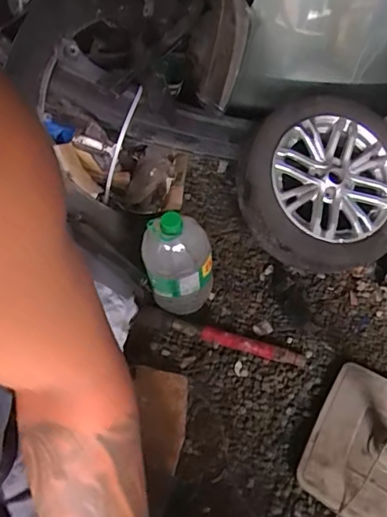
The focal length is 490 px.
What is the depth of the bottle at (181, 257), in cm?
129.3
